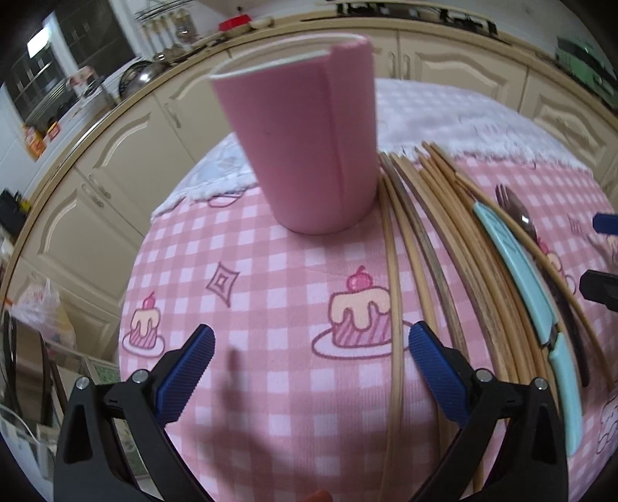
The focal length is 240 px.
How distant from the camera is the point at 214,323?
136 millimetres

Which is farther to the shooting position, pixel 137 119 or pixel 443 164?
pixel 137 119

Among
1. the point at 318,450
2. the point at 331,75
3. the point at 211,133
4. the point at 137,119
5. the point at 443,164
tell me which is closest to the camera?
the point at 331,75

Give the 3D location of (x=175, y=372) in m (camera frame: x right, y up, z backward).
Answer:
(-0.051, -0.043, -0.071)

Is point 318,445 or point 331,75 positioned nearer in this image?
point 331,75

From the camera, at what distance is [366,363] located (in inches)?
4.32

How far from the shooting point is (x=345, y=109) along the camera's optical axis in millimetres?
84

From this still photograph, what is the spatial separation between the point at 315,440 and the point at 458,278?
0.388 ft

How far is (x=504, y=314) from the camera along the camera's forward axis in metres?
0.096

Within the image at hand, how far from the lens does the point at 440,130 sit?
18.5 centimetres

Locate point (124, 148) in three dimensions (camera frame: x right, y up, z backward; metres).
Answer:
(-0.734, 0.435, -0.644)

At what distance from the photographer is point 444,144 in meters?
0.172

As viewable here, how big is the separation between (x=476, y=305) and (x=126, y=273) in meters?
1.235

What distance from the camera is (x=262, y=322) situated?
0.131 metres

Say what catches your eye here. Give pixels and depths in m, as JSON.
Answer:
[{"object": "chopsticks", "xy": [429, 247], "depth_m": 0.133}, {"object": "pink cup", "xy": [305, 131], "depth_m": 0.089}, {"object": "pink checked tablecloth", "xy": [270, 301], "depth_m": 0.137}]

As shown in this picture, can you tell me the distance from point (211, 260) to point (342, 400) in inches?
4.95

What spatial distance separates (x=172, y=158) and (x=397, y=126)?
1021 millimetres

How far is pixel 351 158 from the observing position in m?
0.107
